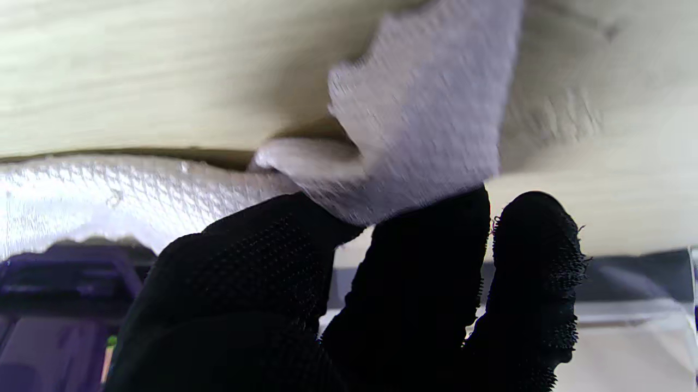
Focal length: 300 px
The distance between the lens and pixel (609, 295) is 0.621 meters.
Pixel (89, 329) is at a depth of 0.229 meters.
The camera is separated from pixel (680, 85) by 0.078 meters.
Between pixel (226, 130) and pixel (570, 160), the greater distance from the camera belongs to pixel (570, 160).
